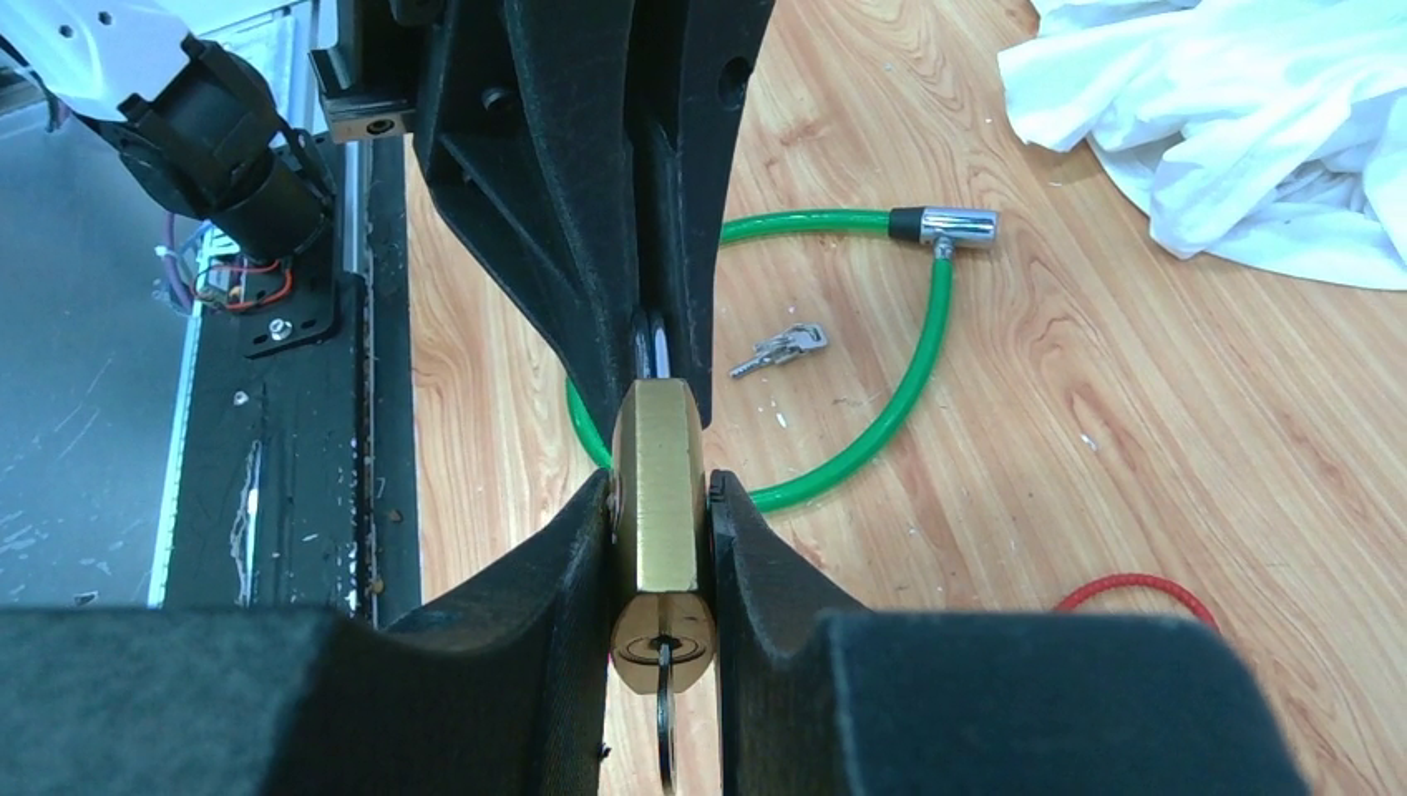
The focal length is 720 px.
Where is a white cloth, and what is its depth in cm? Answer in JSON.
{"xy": [1233, 98], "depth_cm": 33.6}
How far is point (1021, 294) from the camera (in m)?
0.392
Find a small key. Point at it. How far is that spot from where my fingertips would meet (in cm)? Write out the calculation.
Where the fingertips would meet: at (668, 487), depth ≈ 14.9 cm
Small key: at (798, 340), depth ≈ 40.1 cm
Ahead = object depth - fingertip depth = 40.1 - 14.9 = 25.2 cm
Right of the fingertips ≈ 6.3 cm
Down from the fingertips ≈ -4.9 cm
Straight-line distance = √(ahead² + right² + down²) = √(25.2² + 6.3² + (-4.9)²) = 26.4 cm
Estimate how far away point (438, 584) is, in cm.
38.2
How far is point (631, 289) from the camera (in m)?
0.141
